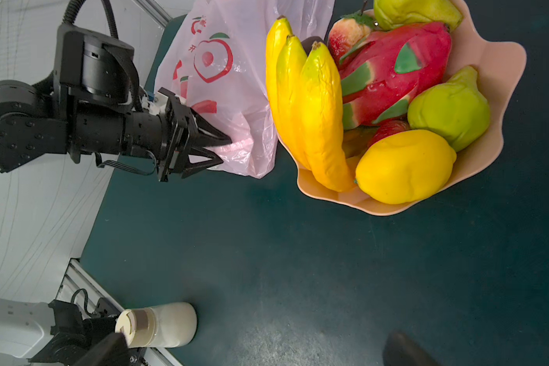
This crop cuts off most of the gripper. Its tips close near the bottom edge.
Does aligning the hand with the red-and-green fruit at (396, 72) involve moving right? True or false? true
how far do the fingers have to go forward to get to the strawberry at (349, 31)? 0.298 meters
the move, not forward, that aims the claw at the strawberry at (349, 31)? right: 0.118 meters / up: 0.111 meters
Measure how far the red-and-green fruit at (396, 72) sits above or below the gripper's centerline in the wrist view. up: 0.073 meters
